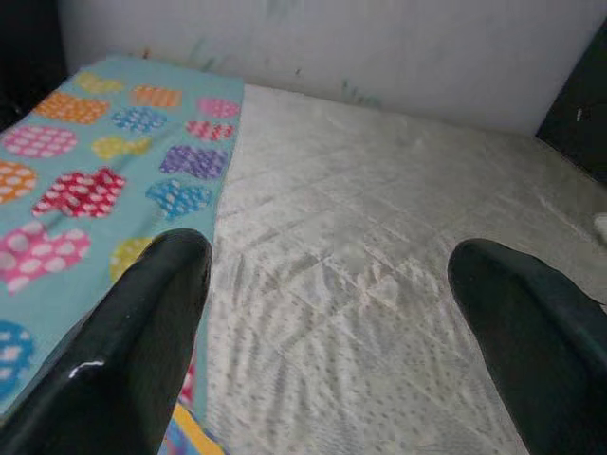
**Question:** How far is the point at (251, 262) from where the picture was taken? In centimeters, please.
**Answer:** 64.4

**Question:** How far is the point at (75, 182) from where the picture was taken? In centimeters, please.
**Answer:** 70.5

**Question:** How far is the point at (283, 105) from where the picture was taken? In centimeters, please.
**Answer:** 126.1

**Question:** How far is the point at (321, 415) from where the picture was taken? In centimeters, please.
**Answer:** 45.9

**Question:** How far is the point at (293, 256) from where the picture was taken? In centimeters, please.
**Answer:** 67.8

